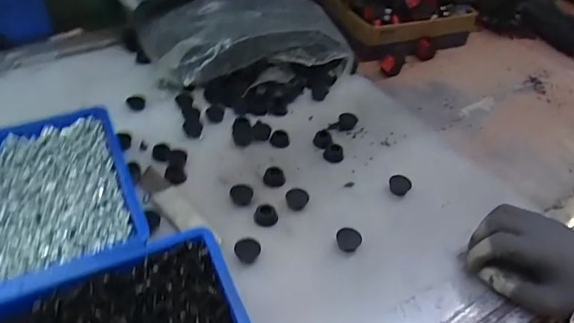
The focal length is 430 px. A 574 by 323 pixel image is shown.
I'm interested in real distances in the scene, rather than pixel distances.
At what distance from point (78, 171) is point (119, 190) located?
2.07 inches

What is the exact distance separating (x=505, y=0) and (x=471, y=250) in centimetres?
66.2

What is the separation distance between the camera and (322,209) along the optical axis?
1.478 ft

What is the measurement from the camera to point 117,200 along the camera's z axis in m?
0.377

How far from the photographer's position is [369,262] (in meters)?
0.415

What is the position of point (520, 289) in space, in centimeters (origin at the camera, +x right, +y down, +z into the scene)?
(20.7, 11.4, 38.0)

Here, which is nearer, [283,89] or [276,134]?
[276,134]

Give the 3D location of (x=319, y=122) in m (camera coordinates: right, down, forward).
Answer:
(0.043, -0.051, 0.560)

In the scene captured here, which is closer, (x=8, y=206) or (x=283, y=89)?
(x=8, y=206)

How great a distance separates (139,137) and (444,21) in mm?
508

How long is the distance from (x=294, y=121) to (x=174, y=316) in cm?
31.1

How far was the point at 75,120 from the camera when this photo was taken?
431 millimetres

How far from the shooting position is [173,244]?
1.116 feet

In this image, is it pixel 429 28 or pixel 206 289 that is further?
pixel 429 28

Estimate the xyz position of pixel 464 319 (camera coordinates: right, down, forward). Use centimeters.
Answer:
(15.7, 14.0, 37.8)

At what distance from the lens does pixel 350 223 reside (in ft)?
1.433

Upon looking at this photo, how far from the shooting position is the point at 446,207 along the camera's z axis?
47.4 cm

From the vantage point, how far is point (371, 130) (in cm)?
55.6

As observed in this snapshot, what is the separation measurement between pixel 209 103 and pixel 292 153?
0.125m

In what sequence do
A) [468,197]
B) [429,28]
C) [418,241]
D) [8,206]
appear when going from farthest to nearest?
[429,28]
[468,197]
[418,241]
[8,206]

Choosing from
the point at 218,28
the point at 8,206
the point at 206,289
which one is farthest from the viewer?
the point at 218,28

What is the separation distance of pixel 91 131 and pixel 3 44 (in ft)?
0.851

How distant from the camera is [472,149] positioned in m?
0.553
